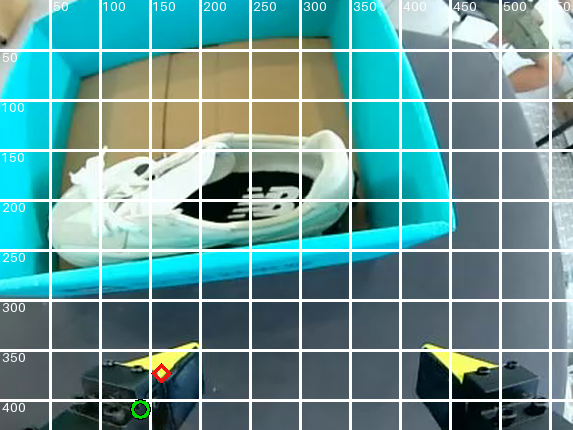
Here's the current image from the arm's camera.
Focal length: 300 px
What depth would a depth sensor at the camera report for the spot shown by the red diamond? 7.7 centimetres
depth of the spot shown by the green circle 6.0 centimetres
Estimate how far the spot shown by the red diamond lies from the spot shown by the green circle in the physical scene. 1.7 centimetres
